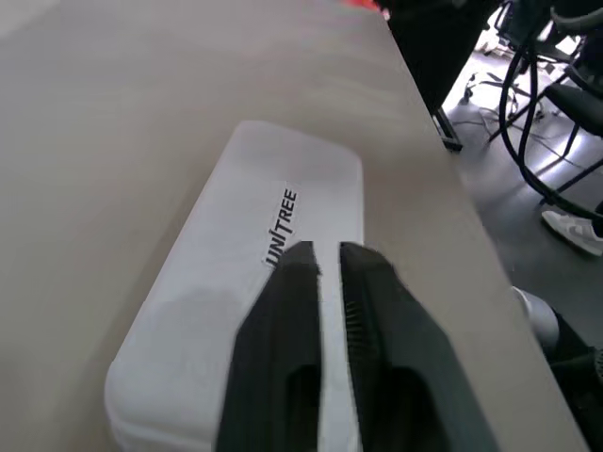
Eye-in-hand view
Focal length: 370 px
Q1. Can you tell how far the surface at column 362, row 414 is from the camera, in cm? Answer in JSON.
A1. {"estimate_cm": 6.8}

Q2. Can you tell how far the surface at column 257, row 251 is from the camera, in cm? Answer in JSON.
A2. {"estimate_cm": 15.4}

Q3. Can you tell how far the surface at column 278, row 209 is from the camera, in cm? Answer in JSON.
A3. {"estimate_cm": 17.6}

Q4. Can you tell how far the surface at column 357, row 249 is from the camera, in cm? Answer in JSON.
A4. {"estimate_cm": 8.8}

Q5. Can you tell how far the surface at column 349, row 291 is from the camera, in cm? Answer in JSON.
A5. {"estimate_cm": 7.6}

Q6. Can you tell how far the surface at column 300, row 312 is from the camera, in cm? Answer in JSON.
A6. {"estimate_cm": 7.0}

